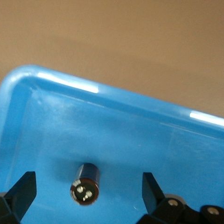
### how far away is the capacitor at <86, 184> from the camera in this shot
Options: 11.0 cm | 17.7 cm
17.7 cm

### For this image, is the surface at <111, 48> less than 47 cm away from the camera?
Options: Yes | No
Yes

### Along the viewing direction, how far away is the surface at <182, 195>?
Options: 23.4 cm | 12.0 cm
23.4 cm

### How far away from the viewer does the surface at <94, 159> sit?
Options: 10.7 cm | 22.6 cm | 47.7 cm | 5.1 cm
22.6 cm

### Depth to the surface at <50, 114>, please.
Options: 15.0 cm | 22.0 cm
22.0 cm

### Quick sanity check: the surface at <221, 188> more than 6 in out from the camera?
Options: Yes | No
Yes

